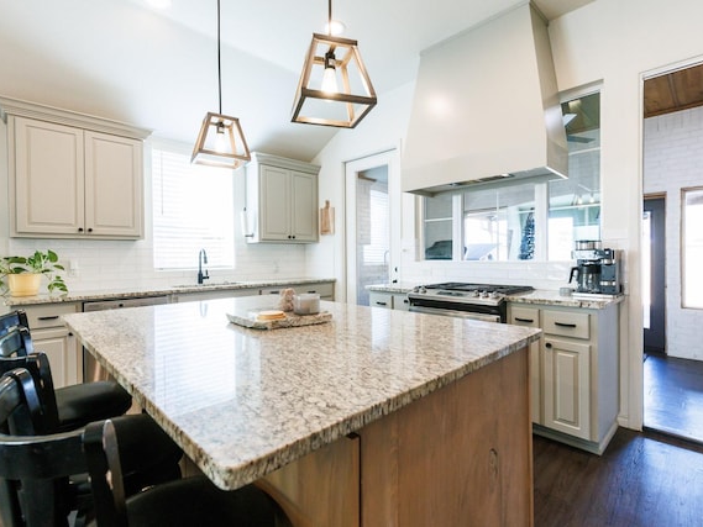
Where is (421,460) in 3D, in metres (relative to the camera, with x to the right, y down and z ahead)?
(0.17, 0.48, 0.91)

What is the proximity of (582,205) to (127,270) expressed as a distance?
13.5 ft

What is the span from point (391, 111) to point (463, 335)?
131 inches

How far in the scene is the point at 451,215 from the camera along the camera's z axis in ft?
12.1

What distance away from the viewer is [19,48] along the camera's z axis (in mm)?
2737

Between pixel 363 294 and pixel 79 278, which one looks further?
pixel 363 294

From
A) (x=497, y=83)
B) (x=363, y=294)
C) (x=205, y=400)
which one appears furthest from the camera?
(x=363, y=294)

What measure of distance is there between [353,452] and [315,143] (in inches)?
175

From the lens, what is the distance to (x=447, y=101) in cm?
315

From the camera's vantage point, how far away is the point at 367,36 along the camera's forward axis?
317cm

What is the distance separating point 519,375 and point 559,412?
1.37 metres

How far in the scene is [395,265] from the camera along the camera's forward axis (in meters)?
4.06

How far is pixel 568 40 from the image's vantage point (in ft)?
9.54

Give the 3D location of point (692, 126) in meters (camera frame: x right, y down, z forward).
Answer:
(3.76, -1.51, 4.14)

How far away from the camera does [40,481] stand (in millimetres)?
587

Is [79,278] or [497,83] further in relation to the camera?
[79,278]

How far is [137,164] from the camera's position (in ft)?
11.4

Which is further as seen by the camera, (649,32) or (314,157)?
(314,157)

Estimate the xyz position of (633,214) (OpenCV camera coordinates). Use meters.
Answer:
(1.95, -0.34, 2.60)

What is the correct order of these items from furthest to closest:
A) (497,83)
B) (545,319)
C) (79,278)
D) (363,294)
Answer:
(363,294)
(79,278)
(497,83)
(545,319)

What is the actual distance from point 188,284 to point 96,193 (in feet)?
4.11

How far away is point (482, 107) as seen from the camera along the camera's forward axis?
292 cm

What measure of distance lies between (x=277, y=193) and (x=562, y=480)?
12.4 ft
